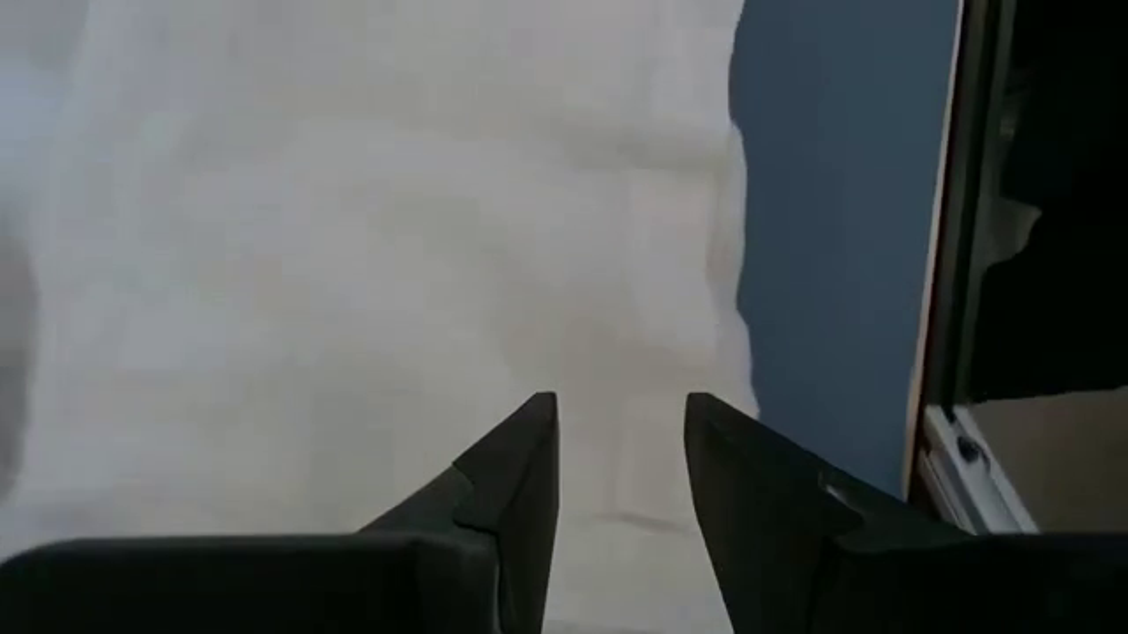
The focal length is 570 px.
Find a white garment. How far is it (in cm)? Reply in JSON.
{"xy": [385, 222], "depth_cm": 17.6}
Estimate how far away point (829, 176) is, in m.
0.205
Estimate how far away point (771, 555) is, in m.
0.070
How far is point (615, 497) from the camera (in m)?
0.201
